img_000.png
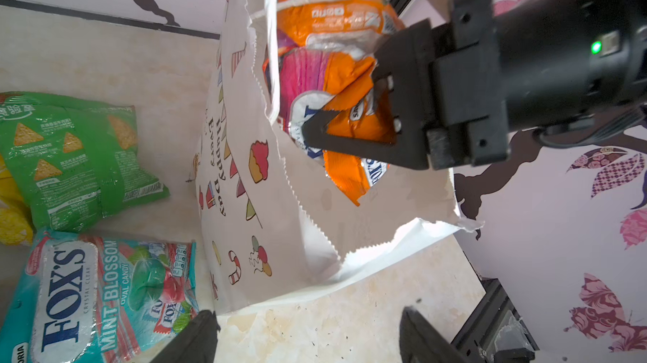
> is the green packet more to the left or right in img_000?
left
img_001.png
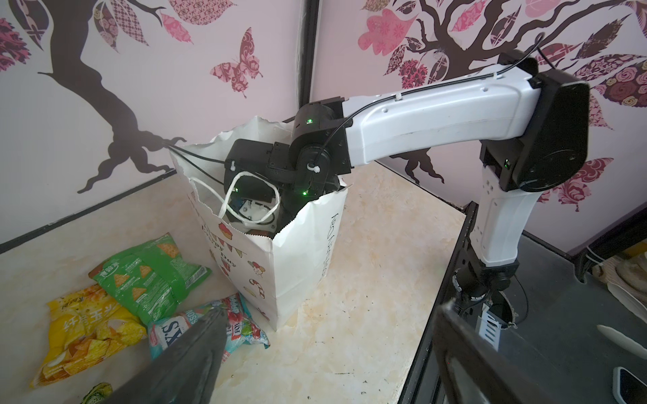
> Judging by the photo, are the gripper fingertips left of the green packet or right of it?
right
